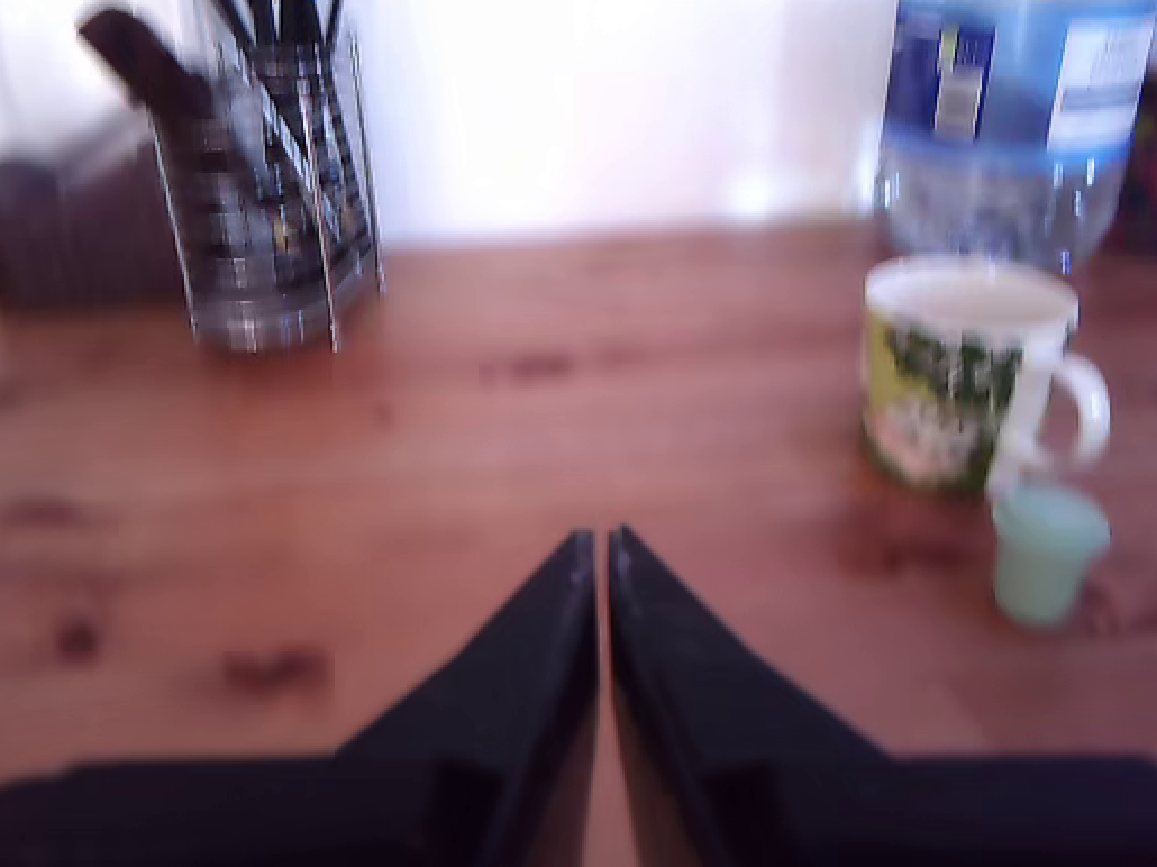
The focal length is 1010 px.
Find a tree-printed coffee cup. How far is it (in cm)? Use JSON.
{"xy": [967, 333], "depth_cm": 39.5}
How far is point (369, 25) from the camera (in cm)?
66.1
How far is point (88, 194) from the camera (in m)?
0.586
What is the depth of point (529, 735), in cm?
7.9
